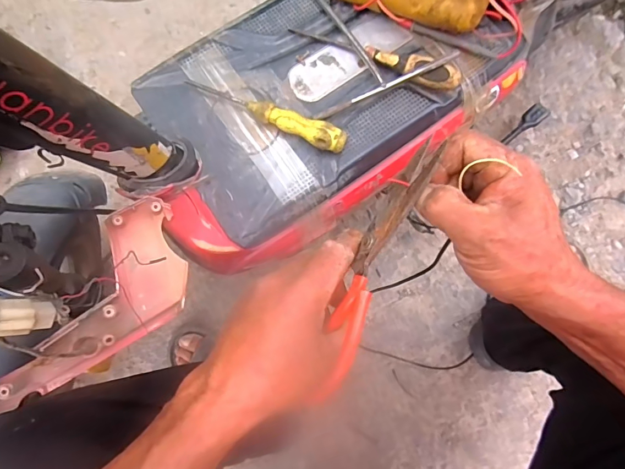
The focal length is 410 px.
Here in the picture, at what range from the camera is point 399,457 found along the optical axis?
0.75 metres

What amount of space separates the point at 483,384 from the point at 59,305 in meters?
0.76

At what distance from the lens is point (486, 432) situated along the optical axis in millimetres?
768

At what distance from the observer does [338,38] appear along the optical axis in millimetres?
518

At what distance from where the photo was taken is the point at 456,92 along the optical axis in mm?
517

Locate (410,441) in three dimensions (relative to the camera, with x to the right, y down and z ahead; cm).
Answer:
(17.9, 38.1, 76.3)

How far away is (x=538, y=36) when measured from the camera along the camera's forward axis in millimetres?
622

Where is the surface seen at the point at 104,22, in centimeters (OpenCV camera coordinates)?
(-48.1, -48.9, 92.5)

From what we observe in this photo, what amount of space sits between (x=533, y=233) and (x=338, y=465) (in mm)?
640

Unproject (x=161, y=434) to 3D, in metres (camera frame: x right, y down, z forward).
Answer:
(-0.097, 0.129, 0.259)

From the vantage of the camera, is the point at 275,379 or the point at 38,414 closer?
the point at 275,379

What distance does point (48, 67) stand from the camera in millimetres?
261

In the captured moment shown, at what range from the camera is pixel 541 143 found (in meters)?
0.91

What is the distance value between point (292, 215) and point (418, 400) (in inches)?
19.50

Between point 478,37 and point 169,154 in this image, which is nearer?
point 169,154

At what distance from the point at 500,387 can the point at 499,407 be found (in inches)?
1.40

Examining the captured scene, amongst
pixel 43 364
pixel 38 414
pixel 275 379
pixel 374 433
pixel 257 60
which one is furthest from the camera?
pixel 374 433

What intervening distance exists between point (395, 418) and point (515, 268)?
2.022 ft

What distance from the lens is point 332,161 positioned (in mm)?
489

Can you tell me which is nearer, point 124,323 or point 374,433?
point 124,323

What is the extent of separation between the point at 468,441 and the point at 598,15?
1.05m

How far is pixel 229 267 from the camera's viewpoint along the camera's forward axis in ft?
1.65

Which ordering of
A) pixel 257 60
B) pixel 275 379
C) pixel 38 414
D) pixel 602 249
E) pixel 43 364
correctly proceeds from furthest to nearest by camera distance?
pixel 602 249 > pixel 257 60 > pixel 43 364 > pixel 38 414 > pixel 275 379
